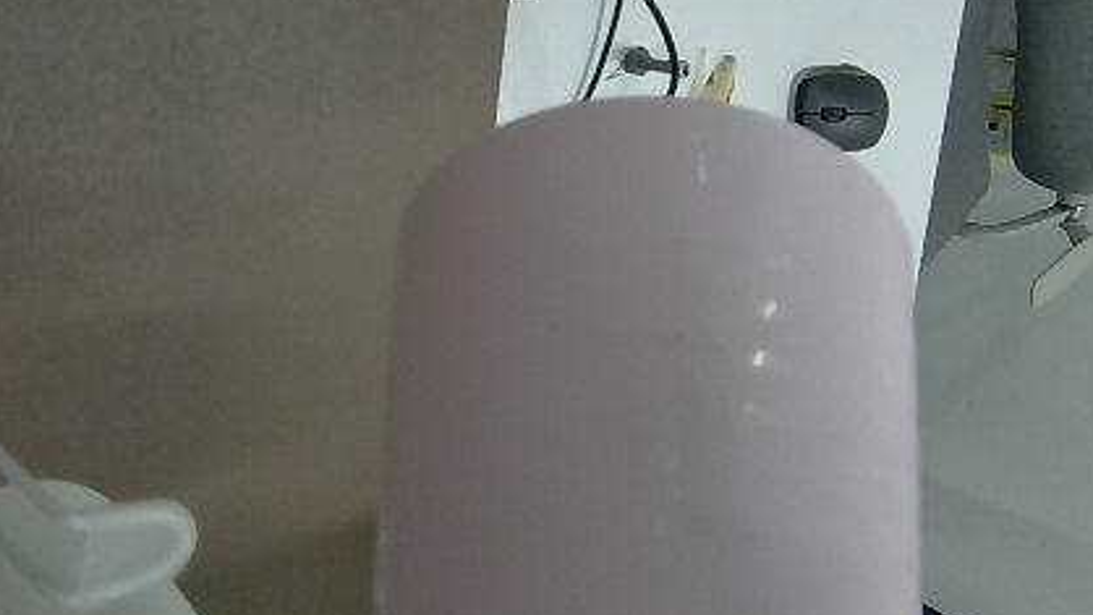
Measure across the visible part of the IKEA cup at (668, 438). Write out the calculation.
Actual size ~ 6.6 cm
Opposite edges: (388, 438), (916, 438)
Size in pixels = 916 - 388 = 528 px
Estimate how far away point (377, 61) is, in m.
0.462
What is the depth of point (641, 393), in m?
0.133
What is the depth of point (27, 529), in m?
0.224
